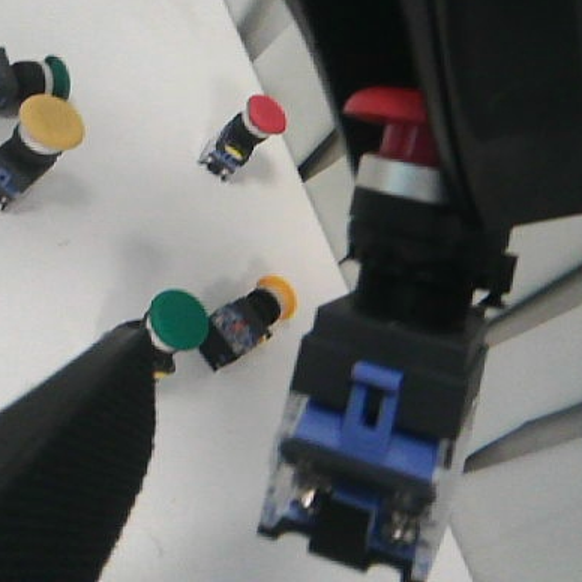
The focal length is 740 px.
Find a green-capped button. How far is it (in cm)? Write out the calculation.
Position in the image: (177, 315)
Opposite edges: (178, 290), (178, 350)
Size in pixels = 350 − 290 = 60 px
Real size ≈ 3.7 cm
Distance = focal length × real size ÷ size in pixels = 740 × 3.7 ÷ 60 = 45.6 cm
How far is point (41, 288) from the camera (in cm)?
47.1
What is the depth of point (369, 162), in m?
0.128
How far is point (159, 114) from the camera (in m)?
0.628
